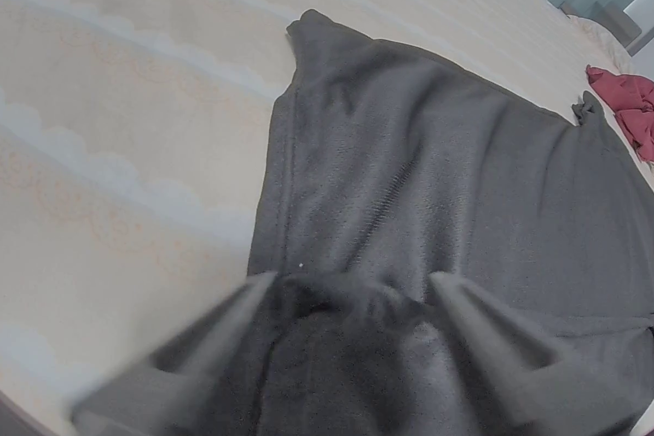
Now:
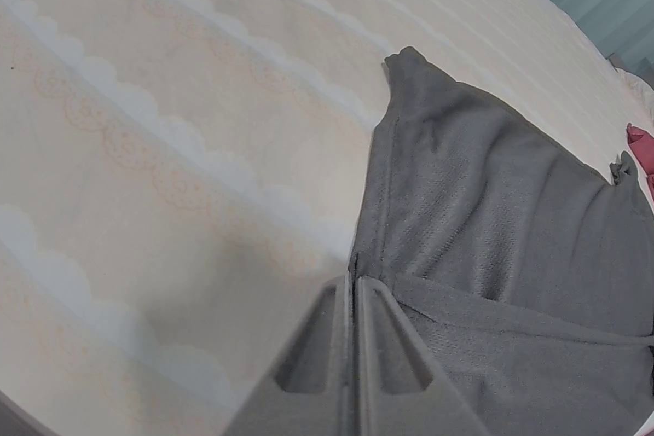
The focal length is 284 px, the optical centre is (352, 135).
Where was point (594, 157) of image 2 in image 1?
[552, 100]
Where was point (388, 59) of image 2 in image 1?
[290, 28]
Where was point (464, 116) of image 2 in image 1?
[384, 74]
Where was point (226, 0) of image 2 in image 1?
[113, 1]
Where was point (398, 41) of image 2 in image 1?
[303, 8]
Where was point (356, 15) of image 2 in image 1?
out of view
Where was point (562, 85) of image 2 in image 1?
[508, 34]
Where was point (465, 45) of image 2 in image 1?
[389, 4]
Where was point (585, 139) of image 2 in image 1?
[540, 84]
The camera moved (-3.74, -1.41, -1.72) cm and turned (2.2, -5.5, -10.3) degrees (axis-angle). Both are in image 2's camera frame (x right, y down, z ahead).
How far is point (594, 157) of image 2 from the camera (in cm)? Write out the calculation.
In image 1: (552, 100)
Lens distortion: too large to triangulate
Depth by eye ~ 33.7 cm
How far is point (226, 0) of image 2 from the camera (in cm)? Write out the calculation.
In image 1: (113, 1)
Lens distortion: too large to triangulate
Depth by eye ~ 17.7 cm
